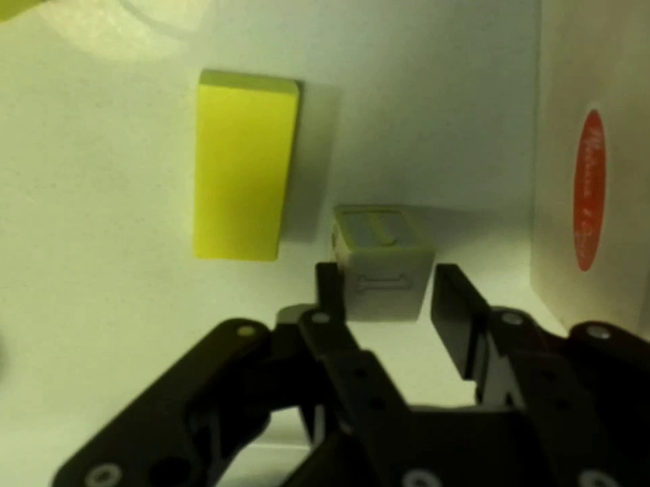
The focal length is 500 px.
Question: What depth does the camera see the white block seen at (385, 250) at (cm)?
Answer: 15.6

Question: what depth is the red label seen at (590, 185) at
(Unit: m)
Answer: 0.147

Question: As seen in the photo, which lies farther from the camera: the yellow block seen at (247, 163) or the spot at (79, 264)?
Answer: spot at (79, 264)

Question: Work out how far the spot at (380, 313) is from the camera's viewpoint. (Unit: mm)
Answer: 170

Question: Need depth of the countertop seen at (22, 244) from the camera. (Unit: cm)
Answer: 17.0

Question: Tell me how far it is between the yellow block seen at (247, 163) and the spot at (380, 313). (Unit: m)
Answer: 0.067

